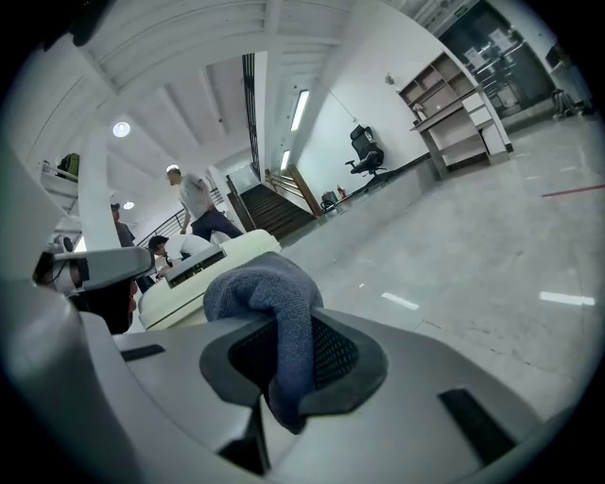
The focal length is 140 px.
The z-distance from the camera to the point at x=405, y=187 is 1.204 m.
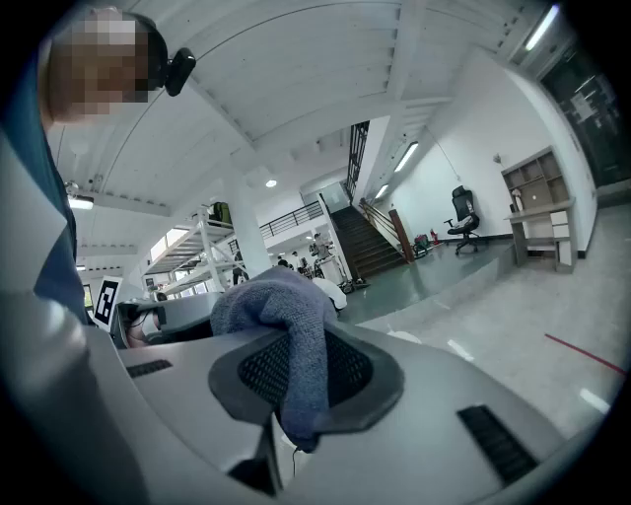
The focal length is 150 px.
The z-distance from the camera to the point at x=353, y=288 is 2.881 m.
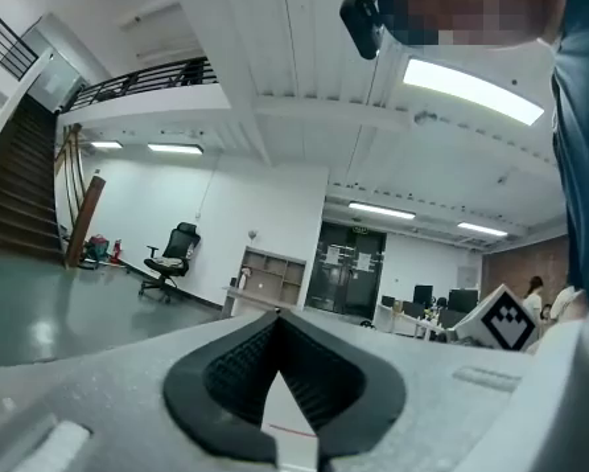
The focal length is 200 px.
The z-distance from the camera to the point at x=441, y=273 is 4.974 m.
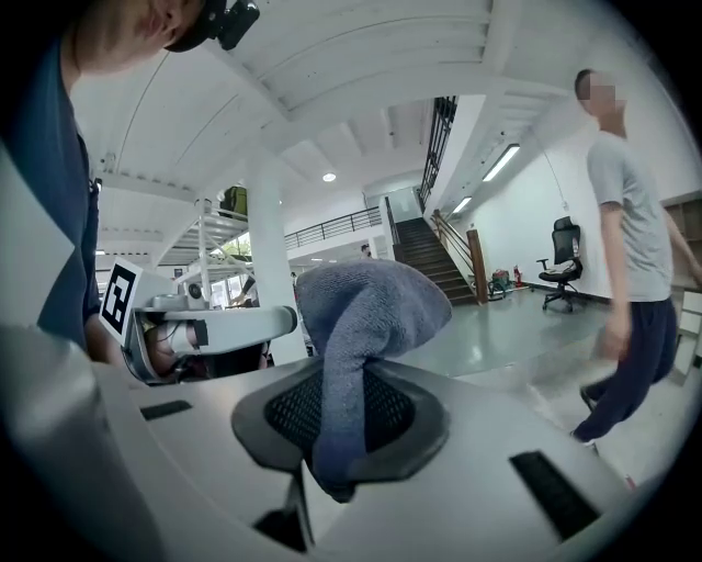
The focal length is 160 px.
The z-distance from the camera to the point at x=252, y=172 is 1.318 m.
